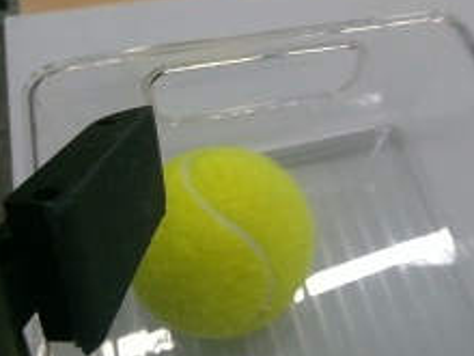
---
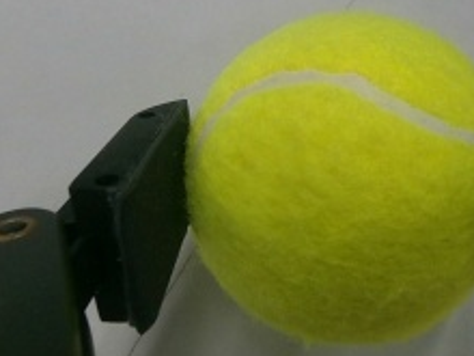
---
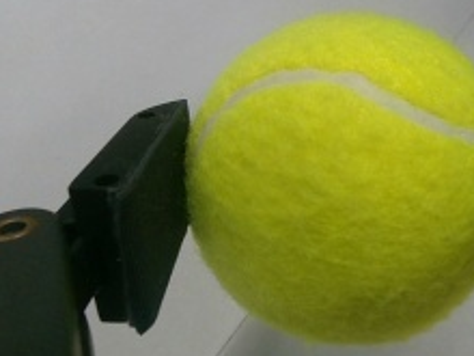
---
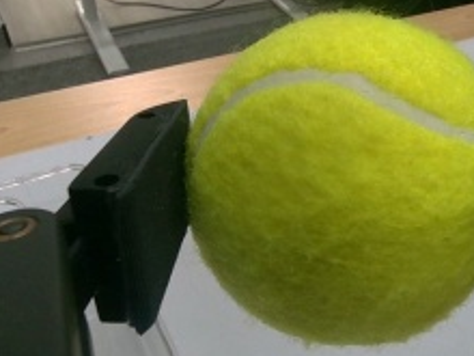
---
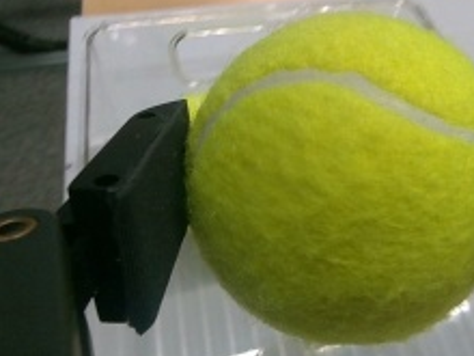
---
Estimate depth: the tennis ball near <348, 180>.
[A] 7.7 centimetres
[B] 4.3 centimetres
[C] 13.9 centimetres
A
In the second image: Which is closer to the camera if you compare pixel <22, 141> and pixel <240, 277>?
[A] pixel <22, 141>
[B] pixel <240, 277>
B
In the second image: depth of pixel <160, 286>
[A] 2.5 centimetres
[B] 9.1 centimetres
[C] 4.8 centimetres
B
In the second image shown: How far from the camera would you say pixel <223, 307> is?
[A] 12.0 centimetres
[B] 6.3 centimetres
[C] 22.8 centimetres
A
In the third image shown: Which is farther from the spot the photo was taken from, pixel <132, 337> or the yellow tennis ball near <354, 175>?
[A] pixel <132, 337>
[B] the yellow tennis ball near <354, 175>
A
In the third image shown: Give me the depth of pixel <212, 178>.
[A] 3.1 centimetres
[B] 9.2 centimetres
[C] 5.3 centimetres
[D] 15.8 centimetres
B
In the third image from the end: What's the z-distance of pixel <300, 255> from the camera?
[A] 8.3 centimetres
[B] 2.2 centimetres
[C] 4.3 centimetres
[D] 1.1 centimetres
A
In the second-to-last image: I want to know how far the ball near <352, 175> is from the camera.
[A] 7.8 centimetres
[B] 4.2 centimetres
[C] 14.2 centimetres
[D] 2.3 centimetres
A
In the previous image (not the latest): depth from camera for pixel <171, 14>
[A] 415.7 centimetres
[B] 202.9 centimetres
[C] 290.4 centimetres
B
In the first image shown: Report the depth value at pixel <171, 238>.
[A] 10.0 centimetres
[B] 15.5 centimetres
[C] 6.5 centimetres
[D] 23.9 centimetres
B
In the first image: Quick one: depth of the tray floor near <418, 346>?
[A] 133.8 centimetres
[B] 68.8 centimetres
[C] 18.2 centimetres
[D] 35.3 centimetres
C
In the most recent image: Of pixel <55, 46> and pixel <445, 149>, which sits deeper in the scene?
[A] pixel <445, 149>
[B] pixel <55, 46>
B
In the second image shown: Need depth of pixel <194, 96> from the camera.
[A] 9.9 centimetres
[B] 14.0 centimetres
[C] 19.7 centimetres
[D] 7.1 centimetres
B
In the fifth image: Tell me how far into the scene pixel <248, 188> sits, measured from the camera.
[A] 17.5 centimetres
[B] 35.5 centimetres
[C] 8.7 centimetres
C
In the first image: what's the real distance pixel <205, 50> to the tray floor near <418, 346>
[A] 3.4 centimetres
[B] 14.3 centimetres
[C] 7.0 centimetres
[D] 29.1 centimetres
B
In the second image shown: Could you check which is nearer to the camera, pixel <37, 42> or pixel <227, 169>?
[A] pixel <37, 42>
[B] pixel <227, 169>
B
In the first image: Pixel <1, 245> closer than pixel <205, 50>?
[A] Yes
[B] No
A
